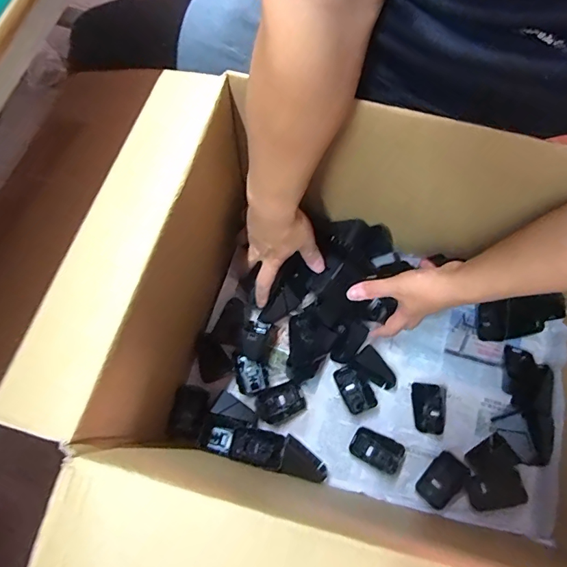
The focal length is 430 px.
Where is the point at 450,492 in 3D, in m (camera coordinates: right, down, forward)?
(0.223, 0.279, 0.570)

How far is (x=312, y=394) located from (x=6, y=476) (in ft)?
1.991

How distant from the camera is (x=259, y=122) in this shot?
1.210 feet

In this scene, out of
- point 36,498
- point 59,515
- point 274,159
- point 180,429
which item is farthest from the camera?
point 36,498

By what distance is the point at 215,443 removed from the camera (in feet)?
1.883

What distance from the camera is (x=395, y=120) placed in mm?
417

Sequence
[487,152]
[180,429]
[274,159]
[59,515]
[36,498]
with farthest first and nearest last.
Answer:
[36,498]
[180,429]
[487,152]
[274,159]
[59,515]

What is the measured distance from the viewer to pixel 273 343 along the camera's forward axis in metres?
0.647

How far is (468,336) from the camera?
64.3cm

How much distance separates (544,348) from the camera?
2.023 feet

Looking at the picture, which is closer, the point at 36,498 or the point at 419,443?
the point at 419,443

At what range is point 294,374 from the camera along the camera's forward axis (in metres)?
0.607

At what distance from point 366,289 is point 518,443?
0.962 ft

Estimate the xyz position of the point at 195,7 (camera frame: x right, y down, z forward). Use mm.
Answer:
(-92, -289, 441)

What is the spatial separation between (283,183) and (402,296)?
8.59 inches

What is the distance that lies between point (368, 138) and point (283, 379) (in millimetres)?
355

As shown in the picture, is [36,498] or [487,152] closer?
[487,152]

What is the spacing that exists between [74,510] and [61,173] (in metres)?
0.279

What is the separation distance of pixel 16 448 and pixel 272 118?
32.21 inches

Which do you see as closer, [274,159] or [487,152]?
[274,159]

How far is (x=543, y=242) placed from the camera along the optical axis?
0.408 metres

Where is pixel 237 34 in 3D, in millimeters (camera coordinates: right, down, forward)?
(-46, -250, 424)

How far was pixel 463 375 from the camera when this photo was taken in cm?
62.3
